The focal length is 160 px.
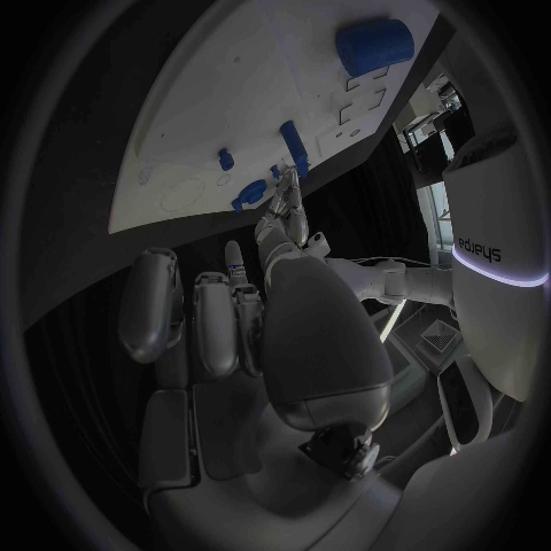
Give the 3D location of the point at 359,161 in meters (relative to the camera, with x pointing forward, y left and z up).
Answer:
(0.540, -0.382, 0.396)

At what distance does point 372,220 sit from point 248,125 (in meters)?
1.423

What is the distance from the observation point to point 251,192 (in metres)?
0.279

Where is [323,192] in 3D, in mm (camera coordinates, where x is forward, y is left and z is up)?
(1116, -402, 521)

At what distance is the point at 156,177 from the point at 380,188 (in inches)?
61.67

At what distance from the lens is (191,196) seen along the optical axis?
0.190m

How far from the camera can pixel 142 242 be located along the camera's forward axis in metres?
0.207

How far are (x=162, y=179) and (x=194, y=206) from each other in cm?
9.9

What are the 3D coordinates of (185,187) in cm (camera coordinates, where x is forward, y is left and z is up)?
(16.3, 10.9, 8.7)

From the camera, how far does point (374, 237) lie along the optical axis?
1185 millimetres

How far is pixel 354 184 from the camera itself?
1162 mm

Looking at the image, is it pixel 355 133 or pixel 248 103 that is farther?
pixel 355 133

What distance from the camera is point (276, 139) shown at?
0.501 feet

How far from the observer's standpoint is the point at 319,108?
0.145m

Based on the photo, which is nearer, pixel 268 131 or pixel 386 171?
pixel 268 131

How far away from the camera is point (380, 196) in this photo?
1114 mm

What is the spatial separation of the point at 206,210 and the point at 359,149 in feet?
1.557

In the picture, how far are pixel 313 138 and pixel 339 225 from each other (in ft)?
3.392

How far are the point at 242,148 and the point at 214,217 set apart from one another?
217 mm

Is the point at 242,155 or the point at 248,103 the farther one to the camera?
the point at 242,155

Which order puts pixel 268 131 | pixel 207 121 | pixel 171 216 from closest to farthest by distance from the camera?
pixel 207 121 → pixel 268 131 → pixel 171 216

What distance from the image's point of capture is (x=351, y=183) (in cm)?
116.7

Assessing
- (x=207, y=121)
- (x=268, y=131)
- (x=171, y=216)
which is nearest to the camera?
(x=207, y=121)
